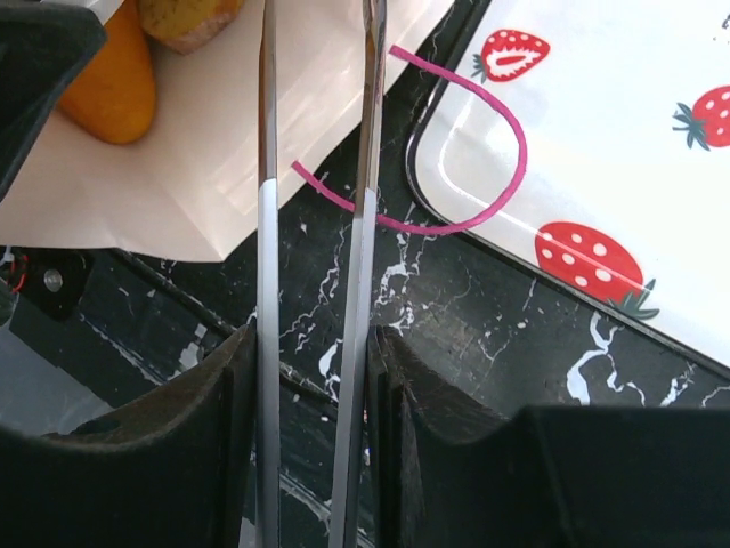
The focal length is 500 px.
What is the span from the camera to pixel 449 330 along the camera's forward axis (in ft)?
1.101

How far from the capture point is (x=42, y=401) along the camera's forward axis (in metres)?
0.441

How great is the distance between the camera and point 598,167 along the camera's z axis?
0.299 meters

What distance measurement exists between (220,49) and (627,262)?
0.299 meters

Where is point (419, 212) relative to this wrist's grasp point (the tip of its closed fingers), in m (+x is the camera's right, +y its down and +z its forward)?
(0.051, -0.059, 0.182)

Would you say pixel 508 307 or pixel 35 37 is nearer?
pixel 35 37

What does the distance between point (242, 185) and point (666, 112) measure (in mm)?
264

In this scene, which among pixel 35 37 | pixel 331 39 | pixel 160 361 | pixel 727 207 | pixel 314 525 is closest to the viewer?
pixel 35 37

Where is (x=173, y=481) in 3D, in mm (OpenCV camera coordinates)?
(-25, 27, 63)

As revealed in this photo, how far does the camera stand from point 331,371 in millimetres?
361

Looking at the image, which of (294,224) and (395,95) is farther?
(294,224)

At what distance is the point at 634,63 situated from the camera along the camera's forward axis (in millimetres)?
288

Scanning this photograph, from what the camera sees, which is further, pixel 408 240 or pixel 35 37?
pixel 408 240

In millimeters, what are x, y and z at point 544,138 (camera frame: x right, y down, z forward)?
(108, -82, 304)

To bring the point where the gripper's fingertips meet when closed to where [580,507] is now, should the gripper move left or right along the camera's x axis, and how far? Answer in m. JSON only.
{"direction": "right", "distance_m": 0.029}

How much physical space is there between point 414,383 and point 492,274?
24.1cm

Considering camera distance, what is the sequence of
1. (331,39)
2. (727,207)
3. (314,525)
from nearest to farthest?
(727,207) → (331,39) → (314,525)

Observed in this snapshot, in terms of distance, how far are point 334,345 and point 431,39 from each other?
0.214 metres

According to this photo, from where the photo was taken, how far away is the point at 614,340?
1.016ft

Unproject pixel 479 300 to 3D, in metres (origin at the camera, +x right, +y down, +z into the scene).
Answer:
(0.075, 0.018, 0.328)

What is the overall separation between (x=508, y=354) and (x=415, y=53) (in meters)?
0.201

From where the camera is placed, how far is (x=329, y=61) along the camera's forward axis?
0.327 meters

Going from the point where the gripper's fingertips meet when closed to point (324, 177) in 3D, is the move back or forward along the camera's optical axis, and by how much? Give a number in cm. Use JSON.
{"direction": "forward", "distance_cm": 18.9}

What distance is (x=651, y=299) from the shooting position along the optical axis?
0.299 m

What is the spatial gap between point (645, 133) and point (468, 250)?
120 mm

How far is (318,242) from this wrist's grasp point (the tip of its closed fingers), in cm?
20.8

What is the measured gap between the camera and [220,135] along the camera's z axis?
34.0cm
